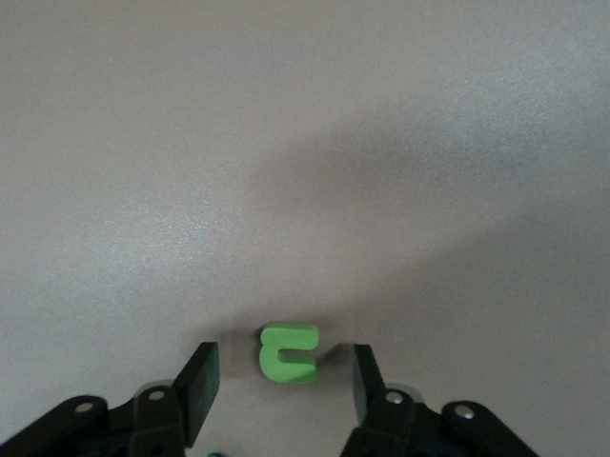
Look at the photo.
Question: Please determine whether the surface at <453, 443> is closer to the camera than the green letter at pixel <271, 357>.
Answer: yes

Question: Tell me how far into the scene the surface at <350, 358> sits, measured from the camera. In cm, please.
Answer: Depth: 16.1 cm.

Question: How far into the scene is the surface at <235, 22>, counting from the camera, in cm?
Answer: It's 15.1 cm away.

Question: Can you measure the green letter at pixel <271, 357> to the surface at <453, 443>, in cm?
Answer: About 7.8 cm, straight-line.

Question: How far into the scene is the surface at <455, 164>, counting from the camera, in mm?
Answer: Roughly 153 mm.

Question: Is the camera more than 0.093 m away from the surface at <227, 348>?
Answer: yes

